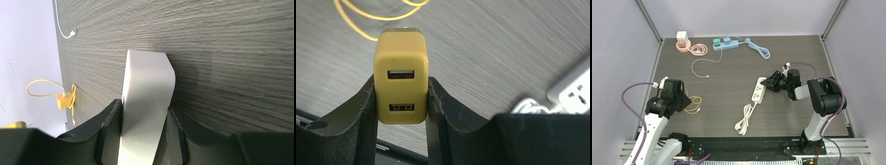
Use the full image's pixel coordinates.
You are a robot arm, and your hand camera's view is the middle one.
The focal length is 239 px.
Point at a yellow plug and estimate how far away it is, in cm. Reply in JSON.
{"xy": [401, 57], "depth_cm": 11.0}
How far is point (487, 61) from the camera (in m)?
0.345
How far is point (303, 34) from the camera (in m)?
0.255
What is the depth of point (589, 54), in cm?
41.2
